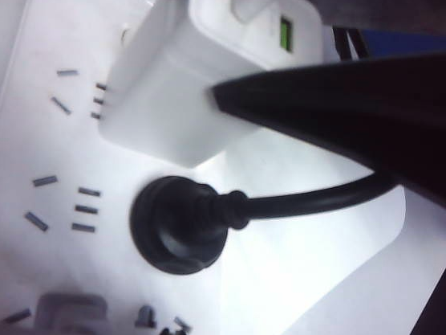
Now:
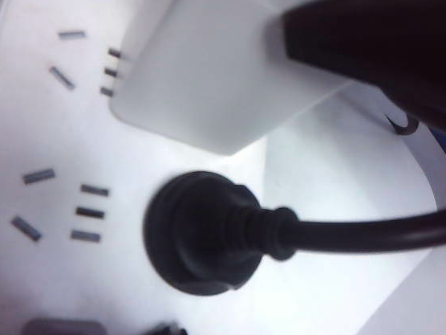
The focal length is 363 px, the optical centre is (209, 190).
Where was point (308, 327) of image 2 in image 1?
[264, 300]
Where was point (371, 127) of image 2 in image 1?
hidden
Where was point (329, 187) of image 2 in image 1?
[294, 183]
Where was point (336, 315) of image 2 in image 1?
[289, 292]
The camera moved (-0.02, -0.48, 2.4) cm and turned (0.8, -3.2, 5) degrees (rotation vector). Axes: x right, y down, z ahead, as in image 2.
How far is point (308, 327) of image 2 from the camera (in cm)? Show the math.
Same point in image 1: (264, 300)
Lens distortion: small
With the camera's turn undone = (264, 300) rotated by (-0.8, 3.2, -5) degrees = (295, 301)
Disparity in y = 301 - 327 = -26 px
Pixels from centre = 301 - 190 = 111 px
Depth = (focal length * move down - pixels from centre * move ahead) / disparity = (363 * (-0.48) - 111 * 2.4) / (-26) = (-174.24 - 266.4) / (-26) = -440.64 / (-26) = 16.9 cm
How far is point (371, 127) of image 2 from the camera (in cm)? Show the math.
Same point in image 1: hidden, so can't triangulate
Depth by eye ≈ 23.9 cm
